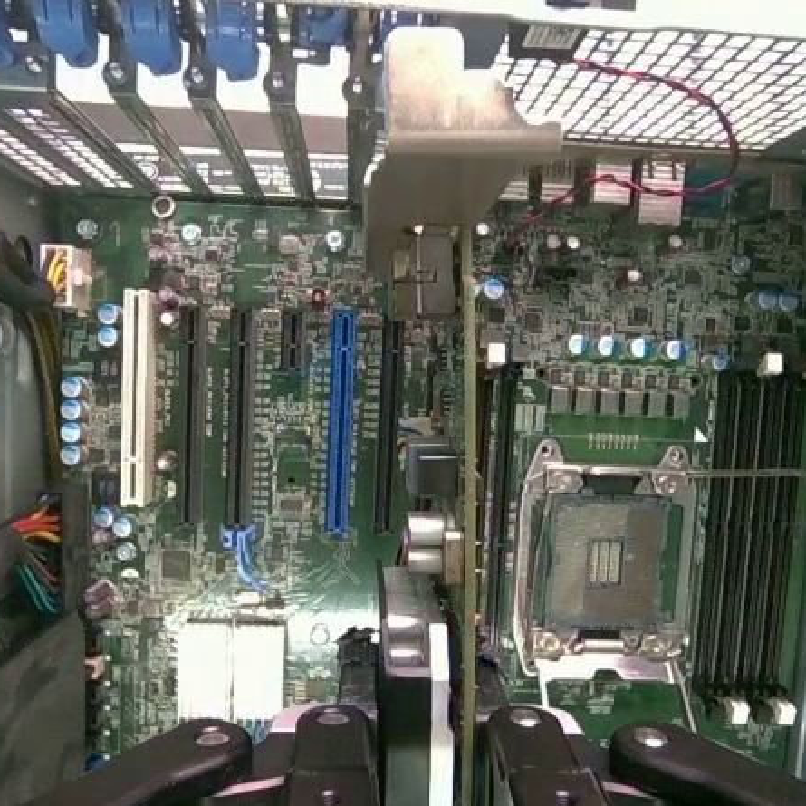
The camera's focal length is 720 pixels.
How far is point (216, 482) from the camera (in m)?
0.297
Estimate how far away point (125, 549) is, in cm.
29.6
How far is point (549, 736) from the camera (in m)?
0.103
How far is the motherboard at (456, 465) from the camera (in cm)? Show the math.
Real size ≈ 30.5 cm
Opposite edges: (66, 460), (796, 470)
Size in pixels = √((796 - 66)² + (470 - 460)²) = 730 px
Distance from the camera = focal length · real size / size in pixels = 720 · 30.5 / 730 = 30.1 cm
